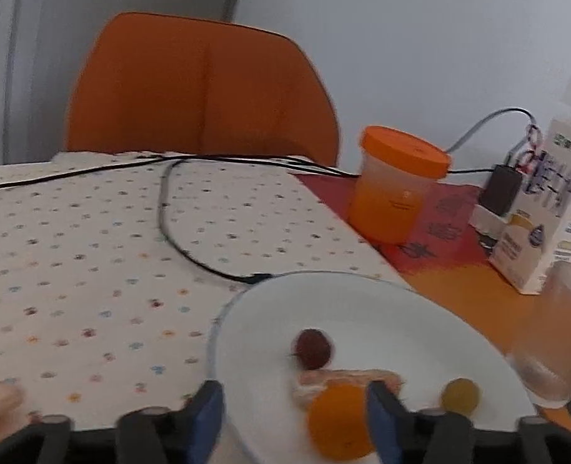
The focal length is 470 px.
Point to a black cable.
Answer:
(194, 260)

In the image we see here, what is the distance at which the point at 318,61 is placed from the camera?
1.279 metres

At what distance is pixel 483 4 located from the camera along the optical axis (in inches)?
32.51

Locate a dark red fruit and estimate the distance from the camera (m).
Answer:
(313, 347), 0.275 m

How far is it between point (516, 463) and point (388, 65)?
1.106 m

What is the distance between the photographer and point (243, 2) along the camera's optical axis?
1.600 metres

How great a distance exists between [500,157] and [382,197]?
1.646 feet

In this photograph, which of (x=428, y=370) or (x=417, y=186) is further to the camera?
(x=417, y=186)

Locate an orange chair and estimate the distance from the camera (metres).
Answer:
(203, 93), 0.757 metres

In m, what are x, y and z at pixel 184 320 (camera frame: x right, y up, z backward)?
(-0.068, -0.058, -0.303)

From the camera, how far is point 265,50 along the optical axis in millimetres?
787

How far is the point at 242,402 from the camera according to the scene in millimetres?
217

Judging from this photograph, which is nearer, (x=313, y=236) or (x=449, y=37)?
(x=313, y=236)

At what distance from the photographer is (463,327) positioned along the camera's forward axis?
31.3 cm

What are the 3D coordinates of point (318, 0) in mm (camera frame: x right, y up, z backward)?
(94, 690, -1257)

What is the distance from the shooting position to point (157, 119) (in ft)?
2.288

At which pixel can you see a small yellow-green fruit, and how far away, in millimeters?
(459, 394), 266 millimeters

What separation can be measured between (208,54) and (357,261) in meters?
0.502

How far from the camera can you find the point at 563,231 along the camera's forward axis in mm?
445

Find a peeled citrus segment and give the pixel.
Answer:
(352, 379)

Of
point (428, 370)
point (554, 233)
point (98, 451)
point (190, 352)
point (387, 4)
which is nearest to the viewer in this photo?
point (98, 451)

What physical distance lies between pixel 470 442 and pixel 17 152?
1.767m

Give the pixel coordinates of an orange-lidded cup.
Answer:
(395, 192)
